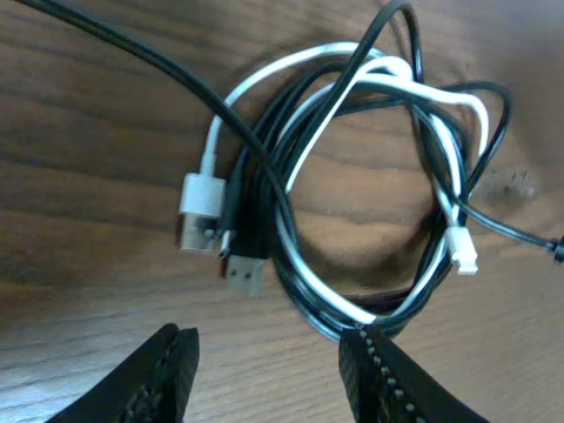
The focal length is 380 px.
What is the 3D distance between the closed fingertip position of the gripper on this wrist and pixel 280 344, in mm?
61

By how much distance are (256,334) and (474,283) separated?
0.145 meters

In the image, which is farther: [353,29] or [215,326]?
[353,29]

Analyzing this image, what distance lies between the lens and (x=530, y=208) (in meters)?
0.261

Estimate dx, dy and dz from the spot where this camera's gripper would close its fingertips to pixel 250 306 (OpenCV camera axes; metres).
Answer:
(-0.008, 0.002, 0.051)

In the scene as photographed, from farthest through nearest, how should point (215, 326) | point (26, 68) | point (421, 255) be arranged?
point (421, 255) > point (215, 326) > point (26, 68)

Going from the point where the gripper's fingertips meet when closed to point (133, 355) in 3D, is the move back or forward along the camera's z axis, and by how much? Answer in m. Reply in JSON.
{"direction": "back", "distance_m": 0.021}

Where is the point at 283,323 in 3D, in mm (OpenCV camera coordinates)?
(1, 45, 154)

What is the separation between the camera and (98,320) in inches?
4.60

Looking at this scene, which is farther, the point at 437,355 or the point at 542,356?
the point at 542,356

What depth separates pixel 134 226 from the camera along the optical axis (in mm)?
123

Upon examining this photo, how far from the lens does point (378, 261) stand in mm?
183

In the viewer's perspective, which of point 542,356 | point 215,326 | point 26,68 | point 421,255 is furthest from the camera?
point 542,356

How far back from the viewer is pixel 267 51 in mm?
150

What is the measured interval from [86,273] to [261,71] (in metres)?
0.094

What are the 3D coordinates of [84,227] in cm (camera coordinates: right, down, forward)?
(-6.1, 0.5, 11.5)

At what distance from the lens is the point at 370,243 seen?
0.591 feet

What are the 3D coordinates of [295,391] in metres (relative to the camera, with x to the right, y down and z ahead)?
(0.005, 0.074, 0.157)

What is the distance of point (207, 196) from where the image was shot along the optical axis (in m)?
0.131

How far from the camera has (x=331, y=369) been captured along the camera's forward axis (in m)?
0.167

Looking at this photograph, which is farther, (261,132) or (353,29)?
(353,29)

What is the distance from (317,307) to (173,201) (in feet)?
0.217

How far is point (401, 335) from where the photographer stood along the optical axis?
0.191 meters

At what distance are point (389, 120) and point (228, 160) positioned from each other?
0.089m

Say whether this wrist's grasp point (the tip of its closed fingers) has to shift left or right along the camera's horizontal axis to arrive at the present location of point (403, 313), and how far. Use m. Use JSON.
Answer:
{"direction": "right", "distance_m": 0.057}

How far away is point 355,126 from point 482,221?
0.294 ft

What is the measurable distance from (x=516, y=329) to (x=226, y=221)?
0.728ft
